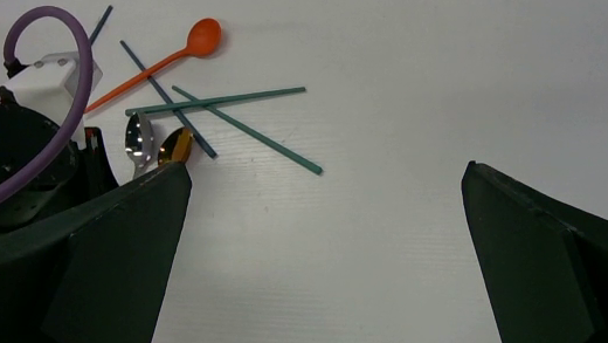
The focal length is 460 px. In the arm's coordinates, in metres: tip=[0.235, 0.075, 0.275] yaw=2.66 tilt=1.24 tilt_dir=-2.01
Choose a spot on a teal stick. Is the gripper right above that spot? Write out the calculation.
Teal stick: at (244, 128)
Going straight down, the gripper lands at: (361, 249)
Offset right in the picture: about -0.113 m
Offset up in the picture: about 0.117 m
Picture right, in the arm's axes = (cos(yaw), sin(yaw)) = (cos(2.66), sin(2.66)) = (-0.886, 0.463)
Picture up, in the arm's axes = (-sin(yaw), cos(yaw)) = (-0.463, -0.886)
Move = offset right * picture right + offset up * picture up = -0.113 * (-0.886, 0.463) + 0.117 * (-0.463, -0.886) = (0.046, -0.156) m
Target = tip + move = (0.235, 0.075) + (0.046, -0.156) = (0.281, -0.081) m
Distance to move = sqrt(0.046^2 + (-0.156)^2) = 0.163 m
Lined up (within 0.02 m)? 0.163 >= 0.02, so no
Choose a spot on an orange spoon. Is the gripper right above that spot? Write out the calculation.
Orange spoon: at (205, 36)
Going straight down, the gripper lands at: (361, 249)
Offset right in the picture: about -0.160 m
Offset up in the picture: about 0.217 m
Picture right, in the arm's axes = (cos(yaw), sin(yaw)) = (cos(2.66), sin(2.66)) = (-0.886, 0.463)
Picture up, in the arm's axes = (-sin(yaw), cos(yaw)) = (-0.463, -0.886)
Move = offset right * picture right + offset up * picture up = -0.160 * (-0.886, 0.463) + 0.217 * (-0.463, -0.886) = (0.041, -0.266) m
Target = tip + move = (0.235, 0.075) + (0.041, -0.266) = (0.276, -0.191) m
Distance to move = sqrt(0.041^2 + (-0.266)^2) = 0.269 m
Lined up (within 0.02 m)? 0.269 >= 0.02, so no
